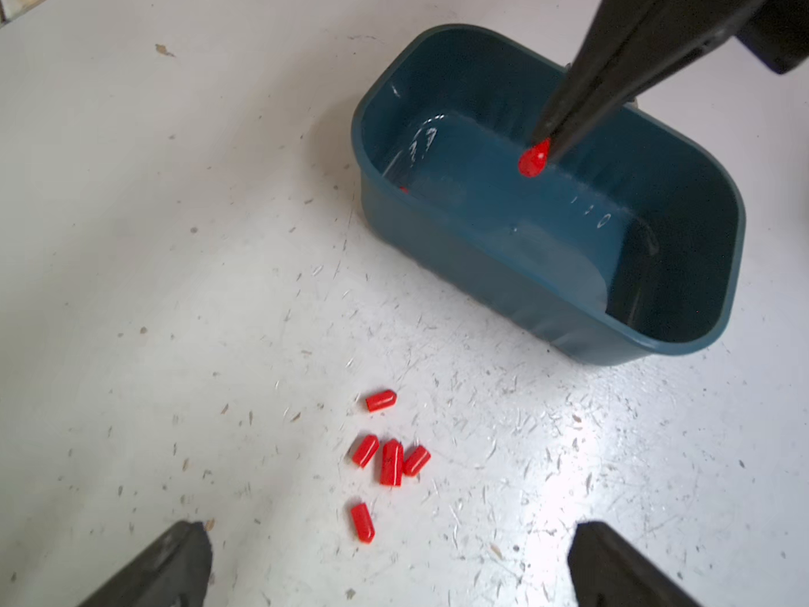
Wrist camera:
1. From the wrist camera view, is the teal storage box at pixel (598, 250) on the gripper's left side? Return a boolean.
false
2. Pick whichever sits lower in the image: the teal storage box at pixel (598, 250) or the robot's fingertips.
In the image, the robot's fingertips appear lower than the teal storage box at pixel (598, 250).
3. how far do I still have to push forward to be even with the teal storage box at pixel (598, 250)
I'd say 227 mm.
